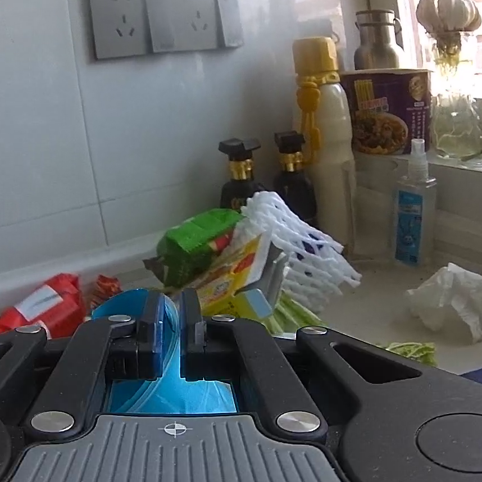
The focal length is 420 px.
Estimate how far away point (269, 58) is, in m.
0.49
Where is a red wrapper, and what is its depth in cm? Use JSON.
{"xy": [55, 305], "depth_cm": 34.9}
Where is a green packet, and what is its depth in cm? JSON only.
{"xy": [190, 247], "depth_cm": 30.8}
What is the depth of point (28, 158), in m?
0.39
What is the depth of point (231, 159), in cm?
43.3
